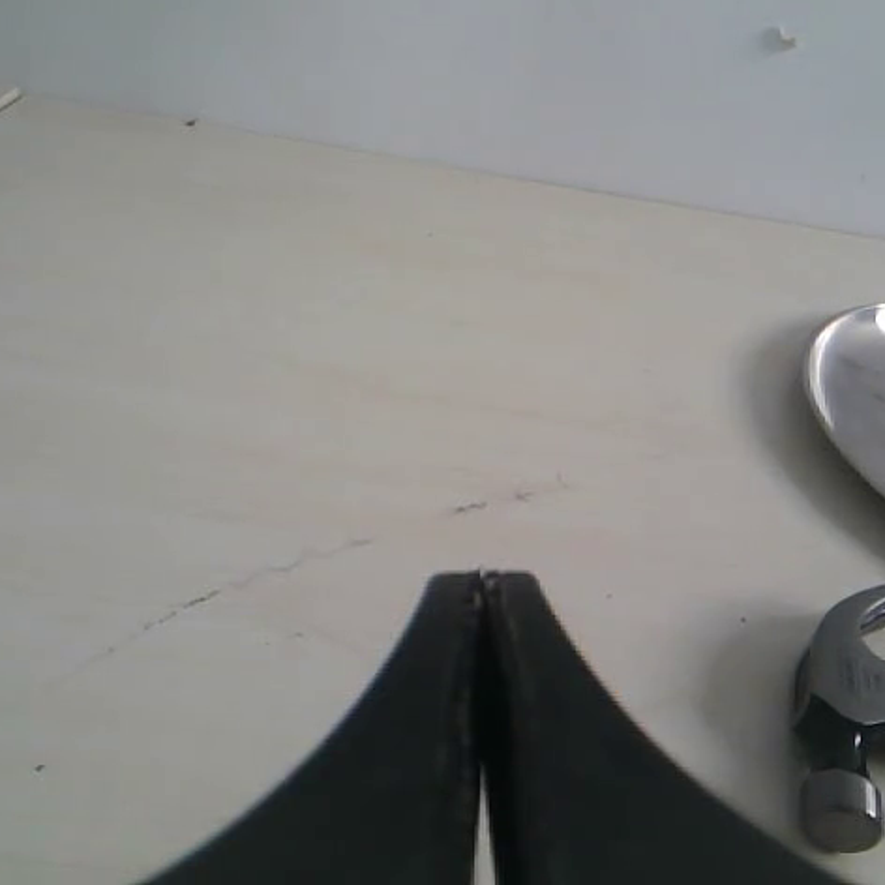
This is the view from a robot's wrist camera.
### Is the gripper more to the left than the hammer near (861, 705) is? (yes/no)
yes

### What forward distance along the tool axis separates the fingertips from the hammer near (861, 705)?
In the pointing direction, the distance still to close between the jaws and the hammer near (861, 705) is 14.1 cm.

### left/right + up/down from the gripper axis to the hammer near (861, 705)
The in-plane displacement from the gripper axis to the hammer near (861, 705) amounts to 12.0 cm right and 12.4 cm down.

